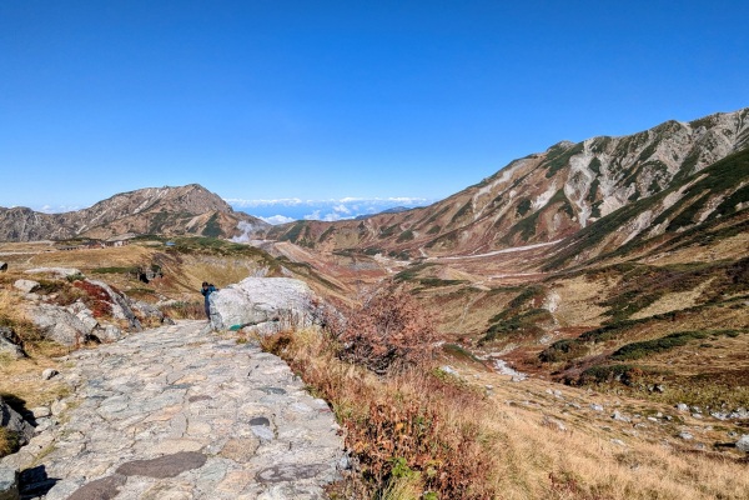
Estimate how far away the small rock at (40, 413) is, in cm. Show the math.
Endpoints: (32, 414), (50, 410)
Real span ≈ 30.3 cm
Span in pixels = √((50 − 32)² + (414 − 410)²) = 18 px
Focal length ≈ 410 px
Depth = focal length × real span ÷ span in pixels = 410 × 30.3 ÷ 18 = 690.2 cm
